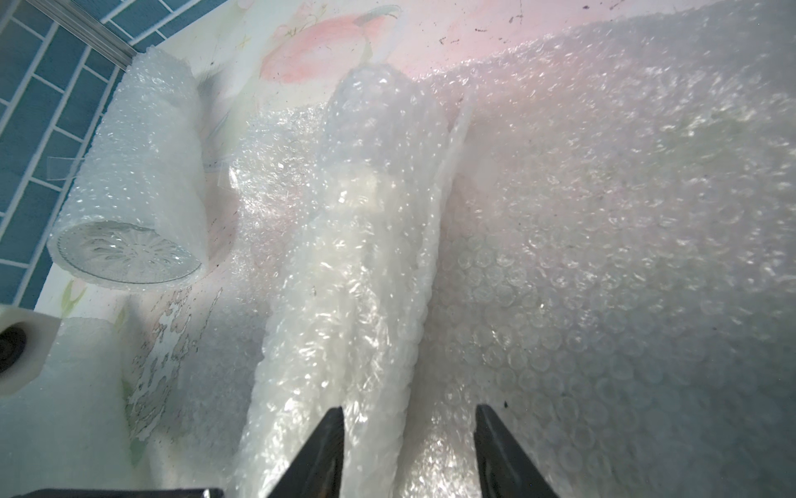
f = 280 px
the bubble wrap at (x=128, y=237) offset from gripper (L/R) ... 8.4 inches to the left
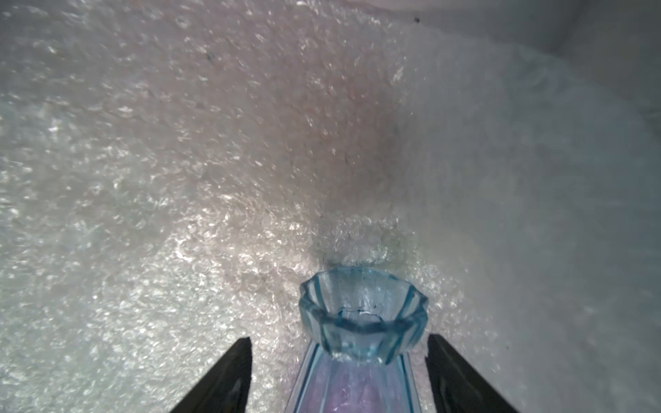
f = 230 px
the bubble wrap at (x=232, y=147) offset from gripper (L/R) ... 2.0 inches to the left
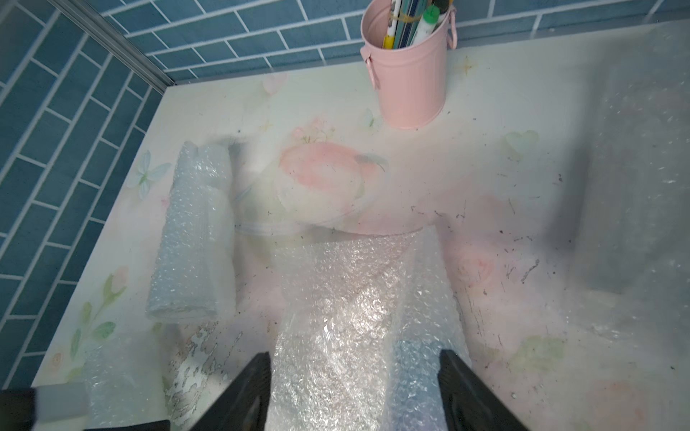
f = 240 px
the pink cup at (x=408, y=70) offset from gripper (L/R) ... 2.5 inches to the right
